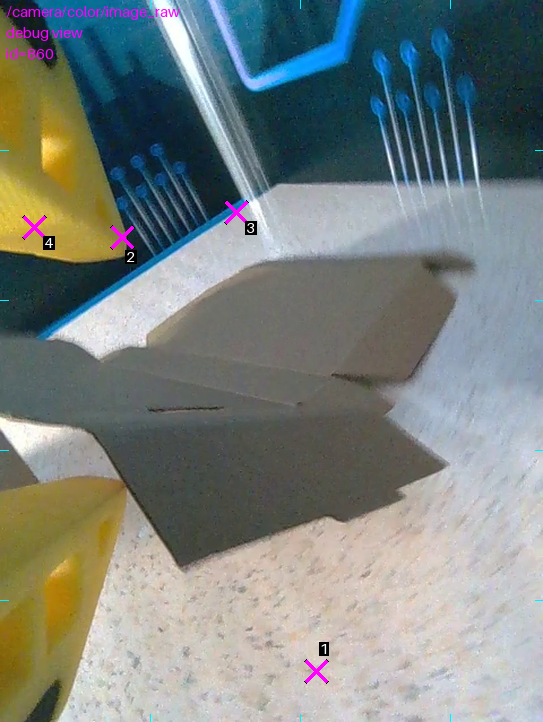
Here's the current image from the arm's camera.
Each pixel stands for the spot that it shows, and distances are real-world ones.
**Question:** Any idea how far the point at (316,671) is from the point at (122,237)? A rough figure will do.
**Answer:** approx. 17 cm

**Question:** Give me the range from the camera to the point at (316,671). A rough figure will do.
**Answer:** approx. 17 cm

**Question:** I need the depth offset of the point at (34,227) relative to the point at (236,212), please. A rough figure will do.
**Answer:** approx. -63 cm

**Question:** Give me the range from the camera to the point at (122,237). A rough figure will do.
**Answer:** approx. 9 cm

